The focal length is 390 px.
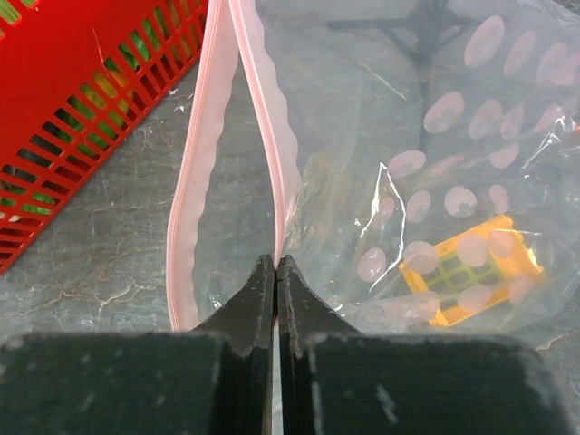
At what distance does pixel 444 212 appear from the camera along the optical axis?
364 mm

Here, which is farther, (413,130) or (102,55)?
(413,130)

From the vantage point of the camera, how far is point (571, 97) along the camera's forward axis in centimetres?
36.7

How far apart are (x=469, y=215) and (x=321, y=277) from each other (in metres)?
0.15

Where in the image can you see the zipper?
(187, 190)

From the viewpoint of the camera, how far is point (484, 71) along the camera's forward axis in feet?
1.27

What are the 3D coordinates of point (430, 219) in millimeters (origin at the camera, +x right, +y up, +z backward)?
(129, -2, -364)

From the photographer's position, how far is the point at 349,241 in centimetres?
36.4

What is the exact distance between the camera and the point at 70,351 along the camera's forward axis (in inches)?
1.29

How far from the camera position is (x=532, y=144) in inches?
14.41

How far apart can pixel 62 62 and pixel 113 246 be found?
0.18 m

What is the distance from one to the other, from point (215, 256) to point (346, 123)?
18.8 cm

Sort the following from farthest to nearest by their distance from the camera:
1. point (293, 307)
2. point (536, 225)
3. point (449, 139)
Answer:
point (449, 139) > point (536, 225) > point (293, 307)

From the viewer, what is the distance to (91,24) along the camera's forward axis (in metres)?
0.29

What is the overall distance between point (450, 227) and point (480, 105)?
0.13 metres

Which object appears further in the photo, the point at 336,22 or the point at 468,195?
the point at 336,22

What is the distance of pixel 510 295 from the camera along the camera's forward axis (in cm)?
33.8

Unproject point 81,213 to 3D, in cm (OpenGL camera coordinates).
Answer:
(-22.4, 0.4, -41.3)
